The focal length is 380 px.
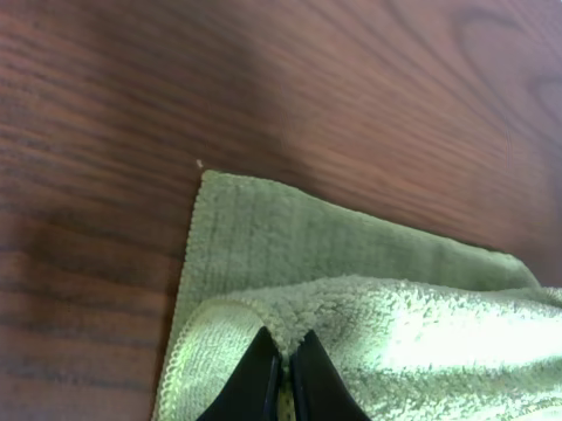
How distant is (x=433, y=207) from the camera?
0.732 ft

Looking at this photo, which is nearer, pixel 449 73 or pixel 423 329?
pixel 423 329

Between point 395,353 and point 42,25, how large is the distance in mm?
166

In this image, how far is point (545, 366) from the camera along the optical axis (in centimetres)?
19.2

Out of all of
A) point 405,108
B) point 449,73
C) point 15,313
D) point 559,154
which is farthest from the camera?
point 559,154

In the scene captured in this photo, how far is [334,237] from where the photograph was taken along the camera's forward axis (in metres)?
0.175

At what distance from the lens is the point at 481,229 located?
9.84 inches

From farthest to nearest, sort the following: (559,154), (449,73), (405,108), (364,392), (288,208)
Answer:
(559,154) > (449,73) > (405,108) > (288,208) > (364,392)

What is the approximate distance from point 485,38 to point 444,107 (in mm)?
80

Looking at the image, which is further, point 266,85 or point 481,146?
point 481,146

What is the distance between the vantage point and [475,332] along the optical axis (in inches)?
6.55

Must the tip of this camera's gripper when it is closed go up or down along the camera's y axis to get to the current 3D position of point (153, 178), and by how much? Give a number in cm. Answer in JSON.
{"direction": "up", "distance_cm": 4.6}

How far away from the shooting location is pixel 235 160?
15.4 centimetres

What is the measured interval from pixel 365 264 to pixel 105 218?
0.388 ft

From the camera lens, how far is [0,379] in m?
0.108

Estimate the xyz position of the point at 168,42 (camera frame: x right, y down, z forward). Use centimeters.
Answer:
(-4.2, -6.3, 14.2)

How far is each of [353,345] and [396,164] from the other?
4.38 inches

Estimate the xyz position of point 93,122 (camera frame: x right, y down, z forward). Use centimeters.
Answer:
(-6.3, -2.9, 12.6)

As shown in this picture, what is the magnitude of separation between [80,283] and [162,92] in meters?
0.072

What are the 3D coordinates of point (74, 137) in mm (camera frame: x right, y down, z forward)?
(-67, -24, 123)

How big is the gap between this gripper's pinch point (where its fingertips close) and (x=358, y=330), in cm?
4.6

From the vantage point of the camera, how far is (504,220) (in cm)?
26.7

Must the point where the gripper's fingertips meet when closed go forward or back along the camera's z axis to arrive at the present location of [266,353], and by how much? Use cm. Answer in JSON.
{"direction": "back", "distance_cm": 1.9}

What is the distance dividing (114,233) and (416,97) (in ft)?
0.588

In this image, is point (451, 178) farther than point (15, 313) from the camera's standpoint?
Yes

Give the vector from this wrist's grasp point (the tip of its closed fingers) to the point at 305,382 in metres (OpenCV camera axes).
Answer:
(0.005, -0.004, -0.030)

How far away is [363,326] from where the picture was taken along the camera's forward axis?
132mm
